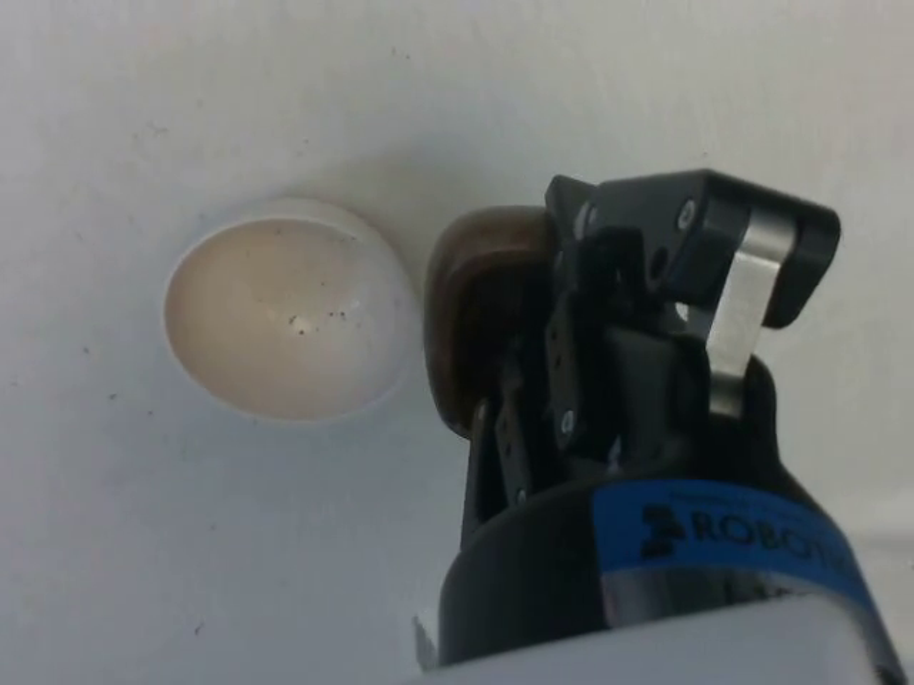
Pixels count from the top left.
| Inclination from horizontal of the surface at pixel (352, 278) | 12 deg |
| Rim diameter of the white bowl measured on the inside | 0.112 meters |
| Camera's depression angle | 54 deg |
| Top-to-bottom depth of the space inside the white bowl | 0.052 meters |
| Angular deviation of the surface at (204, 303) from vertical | 20 deg |
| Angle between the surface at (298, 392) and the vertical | 8 deg |
